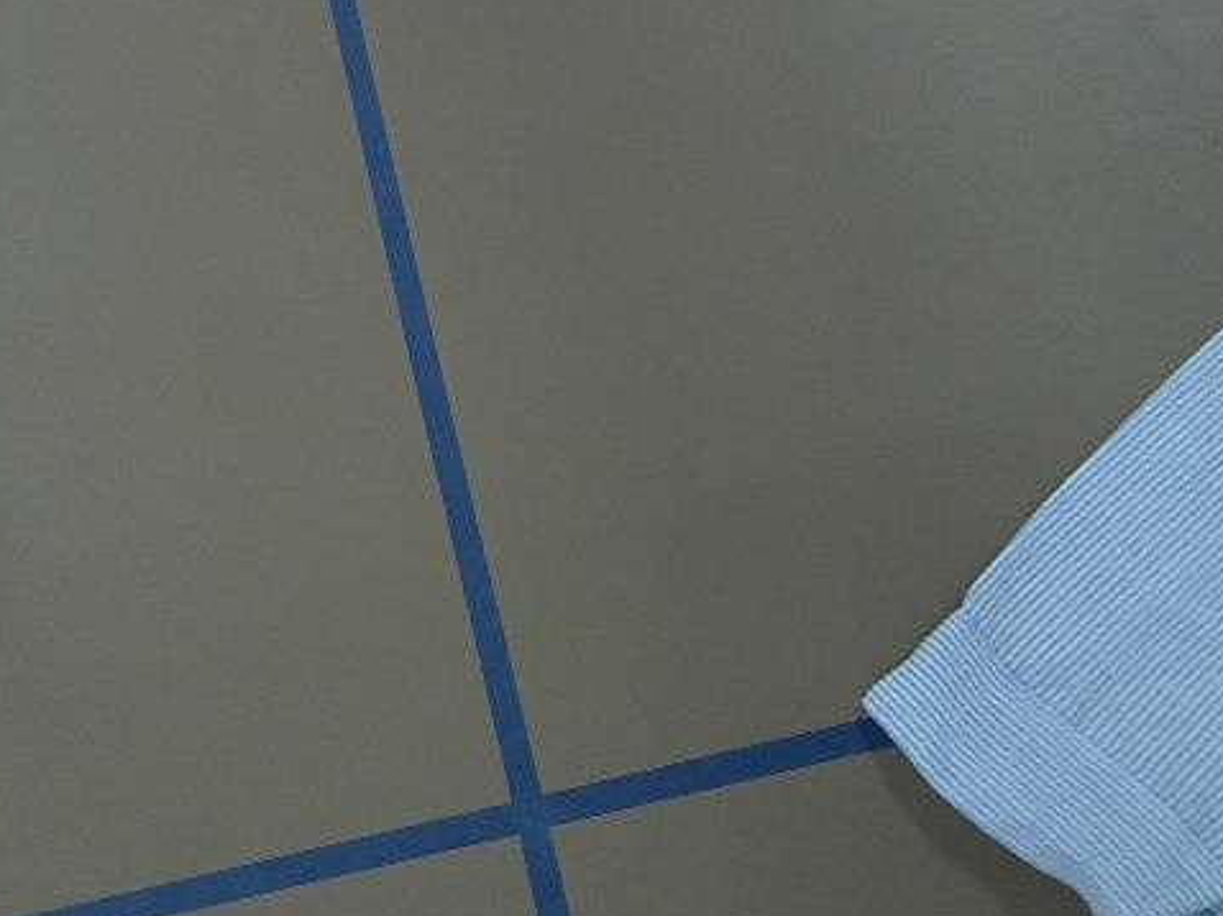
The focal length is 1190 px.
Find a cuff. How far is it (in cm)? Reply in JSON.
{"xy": [983, 740], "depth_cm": 36.1}
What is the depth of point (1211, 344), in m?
0.39
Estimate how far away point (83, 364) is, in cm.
43.7
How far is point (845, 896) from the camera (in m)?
0.36
